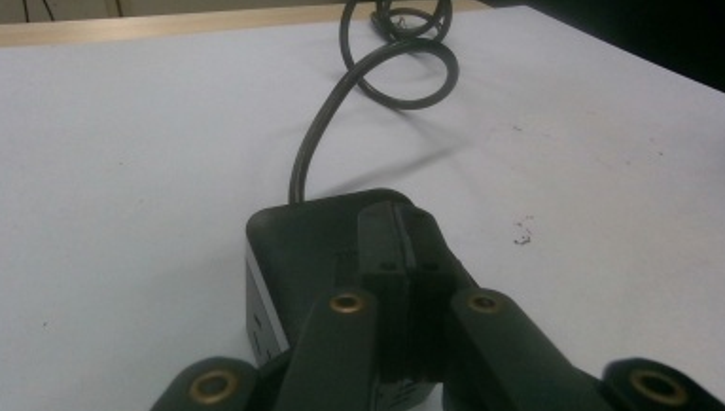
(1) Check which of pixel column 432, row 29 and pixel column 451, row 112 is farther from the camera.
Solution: pixel column 432, row 29
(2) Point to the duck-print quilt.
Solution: not in frame
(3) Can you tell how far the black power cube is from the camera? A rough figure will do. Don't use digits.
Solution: five inches
